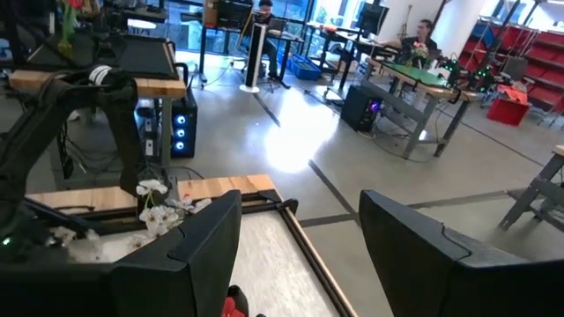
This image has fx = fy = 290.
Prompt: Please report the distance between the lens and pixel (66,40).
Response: Approximately 1.66 m.

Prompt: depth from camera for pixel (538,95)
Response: I'd estimate 5.75 m.

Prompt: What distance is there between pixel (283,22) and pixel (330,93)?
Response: That's roughly 1.40 m.

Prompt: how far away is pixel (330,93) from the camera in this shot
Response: 4.92 m, roughly.

